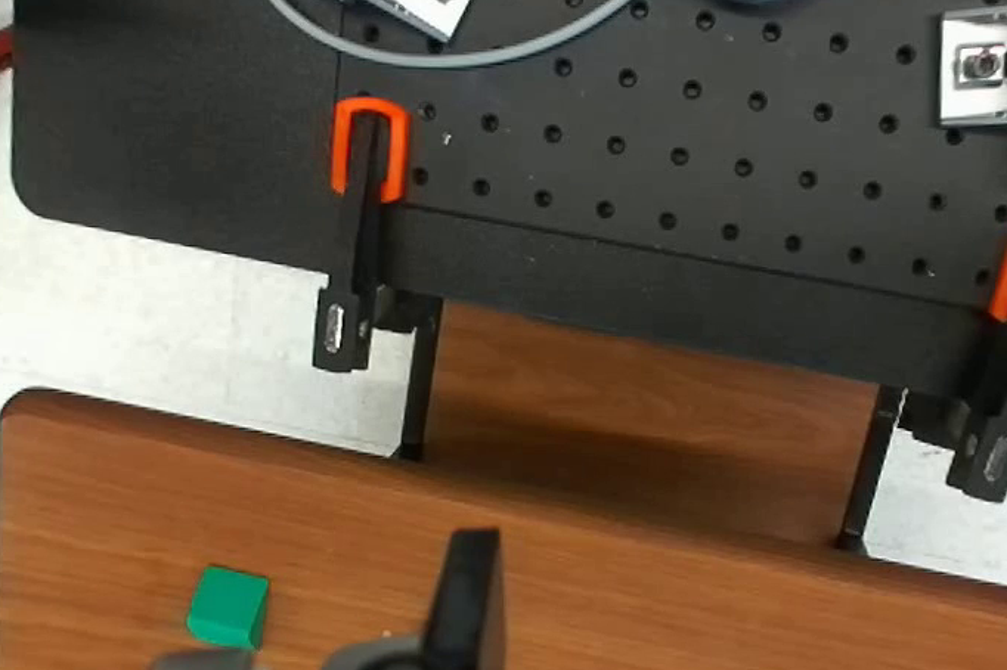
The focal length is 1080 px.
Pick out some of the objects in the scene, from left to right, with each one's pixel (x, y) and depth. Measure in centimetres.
1. green block: [226, 608], 48.3 cm
2. black orange clamp: [369, 158], 42.4 cm

